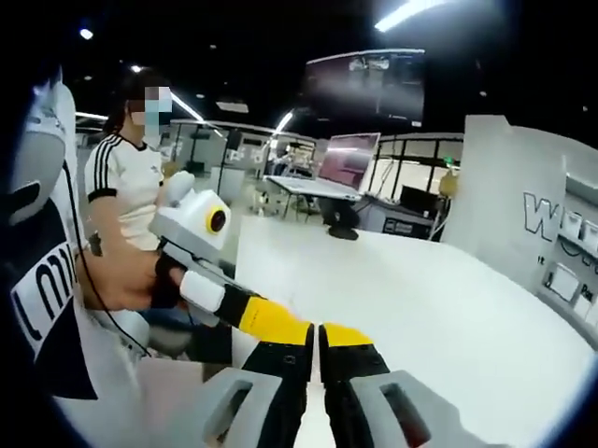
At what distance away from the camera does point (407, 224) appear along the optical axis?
2.33 m

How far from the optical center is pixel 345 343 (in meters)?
0.08

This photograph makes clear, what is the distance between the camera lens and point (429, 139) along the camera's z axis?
126.73 inches

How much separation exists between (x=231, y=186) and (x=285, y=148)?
2.28 m

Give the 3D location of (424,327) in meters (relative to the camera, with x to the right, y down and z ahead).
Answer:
(0.182, 0.151, 0.253)

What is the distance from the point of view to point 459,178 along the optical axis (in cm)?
213.6

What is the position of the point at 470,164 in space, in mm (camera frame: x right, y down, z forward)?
(2206, -946, 1951)

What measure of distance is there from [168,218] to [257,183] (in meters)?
4.58

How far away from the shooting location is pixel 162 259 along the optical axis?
126mm

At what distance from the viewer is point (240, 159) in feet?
15.72

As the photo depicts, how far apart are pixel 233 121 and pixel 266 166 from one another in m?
1.65

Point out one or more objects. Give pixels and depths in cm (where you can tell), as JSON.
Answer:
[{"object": "laptop", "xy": [348, 161], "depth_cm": 72.1}, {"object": "big white table", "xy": [448, 299], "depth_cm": 35.1}, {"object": "striped shirt", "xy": [120, 182]}]

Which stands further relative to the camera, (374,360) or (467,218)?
(467,218)

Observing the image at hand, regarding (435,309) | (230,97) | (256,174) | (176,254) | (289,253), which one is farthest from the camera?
(256,174)

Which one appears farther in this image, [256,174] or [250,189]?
[256,174]

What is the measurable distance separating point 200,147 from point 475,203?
607.0 centimetres

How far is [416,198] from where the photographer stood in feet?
9.79

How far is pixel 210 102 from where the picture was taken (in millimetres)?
3590
